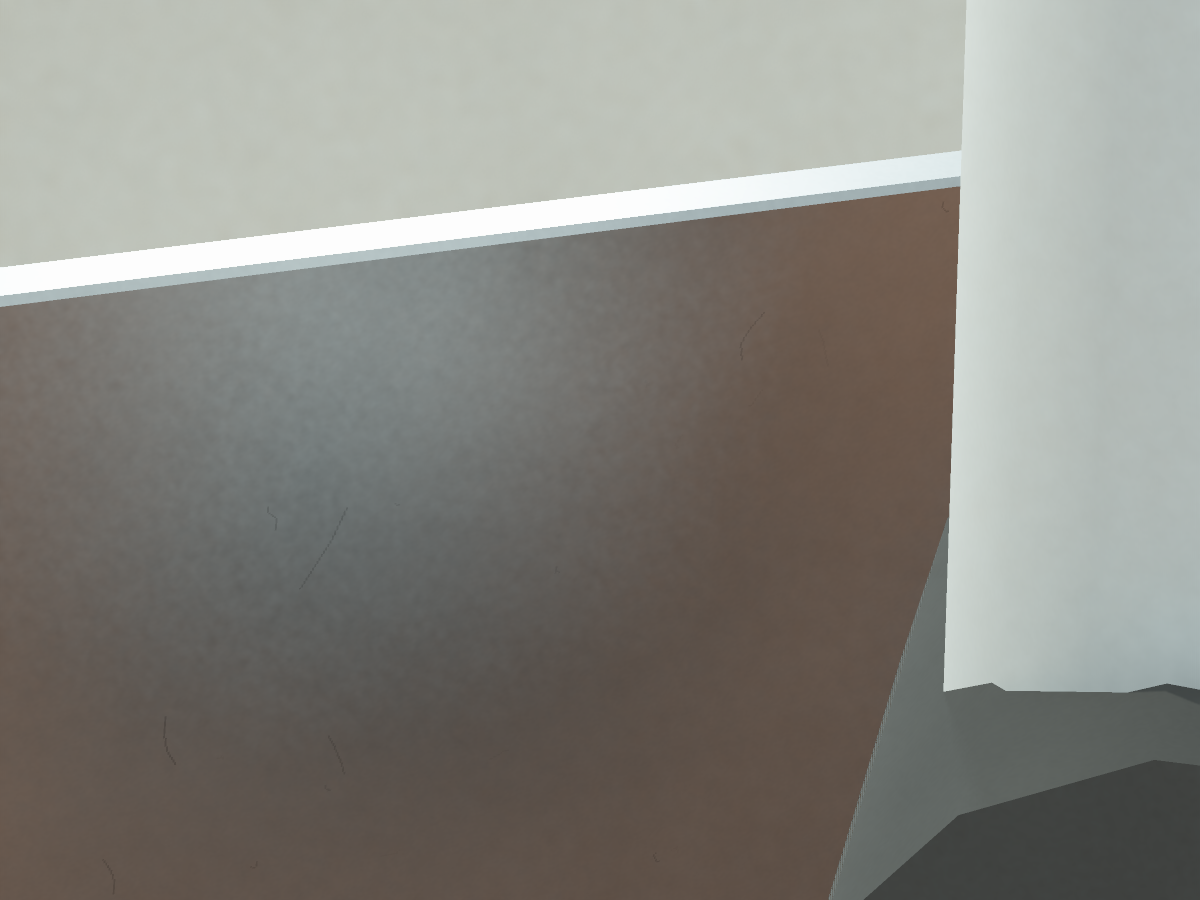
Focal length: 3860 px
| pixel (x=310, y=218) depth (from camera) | 1.22 metres. |
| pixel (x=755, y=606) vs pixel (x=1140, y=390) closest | Pixel (x=1140, y=390). |
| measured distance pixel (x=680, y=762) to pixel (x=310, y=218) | 0.65 metres. |
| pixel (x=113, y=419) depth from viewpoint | 0.50 metres. |
